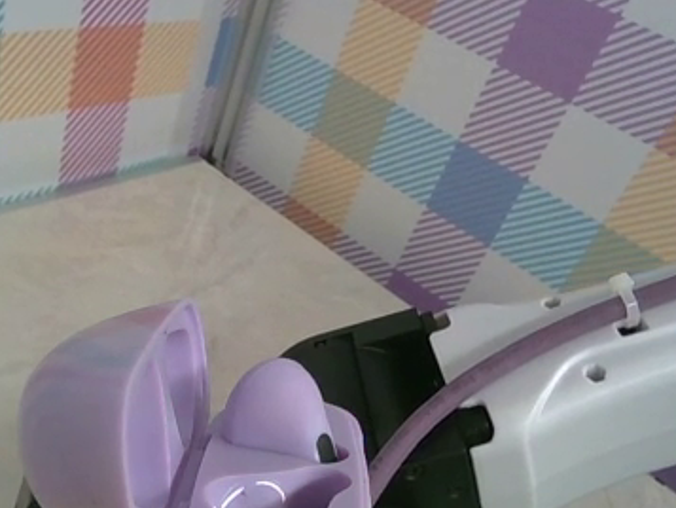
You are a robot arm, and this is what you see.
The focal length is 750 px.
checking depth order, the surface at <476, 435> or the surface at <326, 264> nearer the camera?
Of the surface at <476, 435> and the surface at <326, 264>, the lower depth value goes to the surface at <476, 435>.
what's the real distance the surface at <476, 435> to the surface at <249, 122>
The vector from the surface at <476, 435> to the surface at <249, 122> has a length of 0.825 m.
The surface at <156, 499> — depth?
Looking through the camera, the surface at <156, 499> is about 0.075 m away.
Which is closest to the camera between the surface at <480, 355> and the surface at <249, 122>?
Weighing the surface at <480, 355> against the surface at <249, 122> for camera distance, the nearer is the surface at <480, 355>.
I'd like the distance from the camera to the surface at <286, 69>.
The scene depth at the surface at <286, 69> is 0.942 m.
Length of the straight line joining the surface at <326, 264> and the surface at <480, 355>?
The actual distance between the surface at <326, 264> and the surface at <480, 355> is close to 0.614 m.
